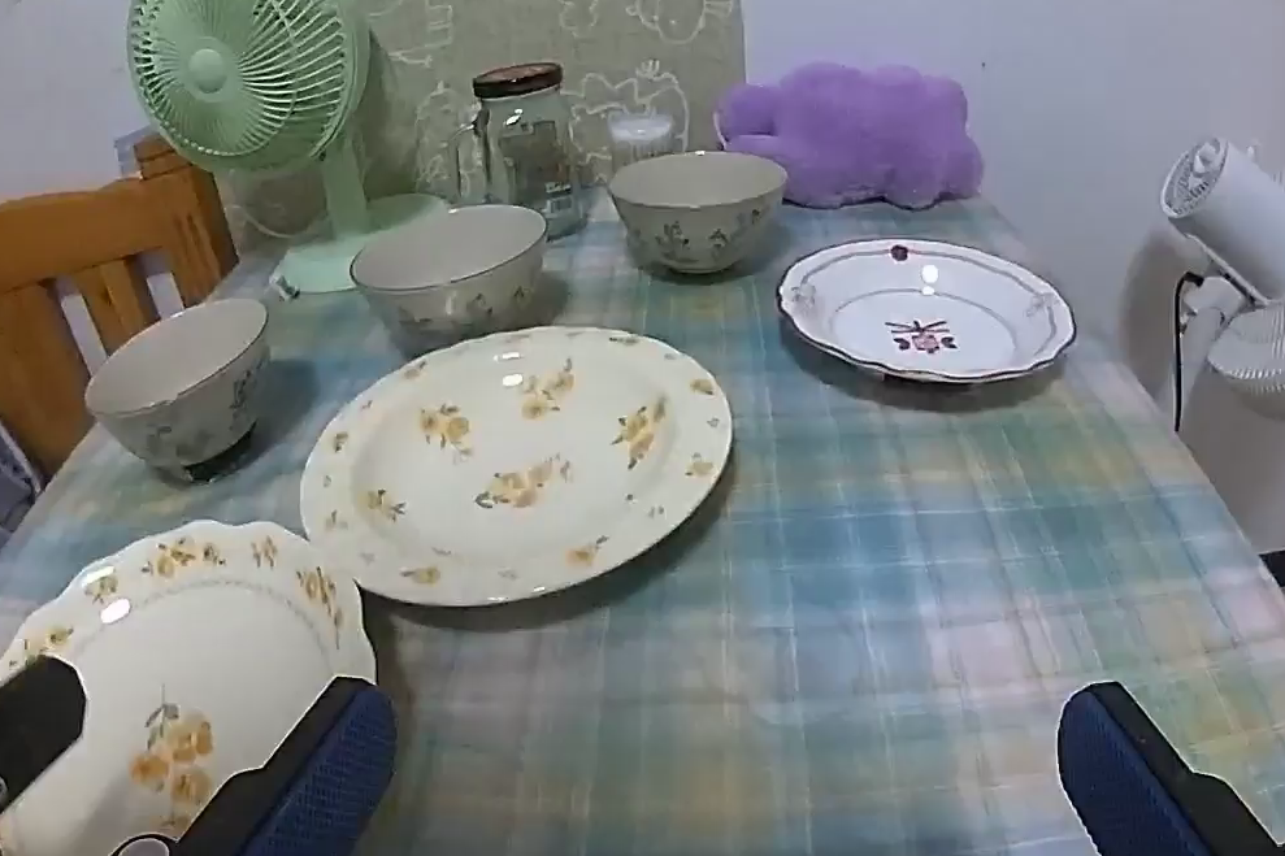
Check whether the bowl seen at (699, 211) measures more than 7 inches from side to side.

No.

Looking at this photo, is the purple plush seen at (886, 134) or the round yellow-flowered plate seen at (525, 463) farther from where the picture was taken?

The purple plush.

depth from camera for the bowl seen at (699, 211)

About 487 millimetres.

